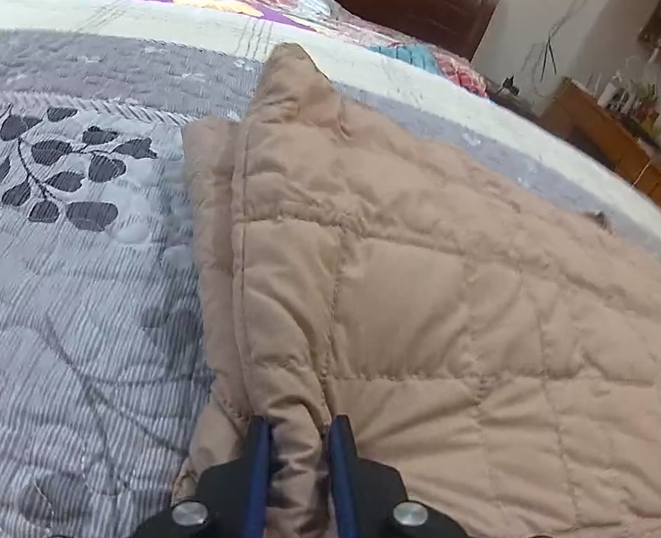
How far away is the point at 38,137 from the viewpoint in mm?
209

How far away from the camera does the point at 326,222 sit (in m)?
0.155

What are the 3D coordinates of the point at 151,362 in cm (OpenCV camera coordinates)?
(-6.5, 3.3, 14.7)

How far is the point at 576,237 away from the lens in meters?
0.232

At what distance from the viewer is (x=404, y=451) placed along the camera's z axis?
0.122m

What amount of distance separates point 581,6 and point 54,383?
3.476 m

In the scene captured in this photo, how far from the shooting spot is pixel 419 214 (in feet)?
0.589

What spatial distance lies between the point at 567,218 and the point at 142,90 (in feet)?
0.984

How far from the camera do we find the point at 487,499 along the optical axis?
118mm

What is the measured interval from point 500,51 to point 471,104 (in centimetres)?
256.7

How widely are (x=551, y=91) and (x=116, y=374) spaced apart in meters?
3.416

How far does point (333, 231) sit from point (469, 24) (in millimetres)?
2792

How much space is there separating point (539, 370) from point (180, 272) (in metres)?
0.153

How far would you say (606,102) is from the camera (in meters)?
2.417

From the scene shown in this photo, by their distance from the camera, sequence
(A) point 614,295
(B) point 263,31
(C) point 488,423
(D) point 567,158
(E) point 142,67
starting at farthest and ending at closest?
(D) point 567,158, (B) point 263,31, (E) point 142,67, (A) point 614,295, (C) point 488,423

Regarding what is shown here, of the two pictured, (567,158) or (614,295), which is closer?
(614,295)

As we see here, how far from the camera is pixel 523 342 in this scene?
160 millimetres

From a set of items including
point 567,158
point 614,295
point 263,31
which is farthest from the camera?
point 567,158

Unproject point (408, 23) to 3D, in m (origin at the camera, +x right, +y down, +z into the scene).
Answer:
(0.482, -1.488, 2.312)

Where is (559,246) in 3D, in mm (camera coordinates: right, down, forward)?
(122, -15, 211)

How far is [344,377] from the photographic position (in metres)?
0.130

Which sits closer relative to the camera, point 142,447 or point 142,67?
point 142,447

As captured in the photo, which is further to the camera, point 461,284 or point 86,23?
point 86,23
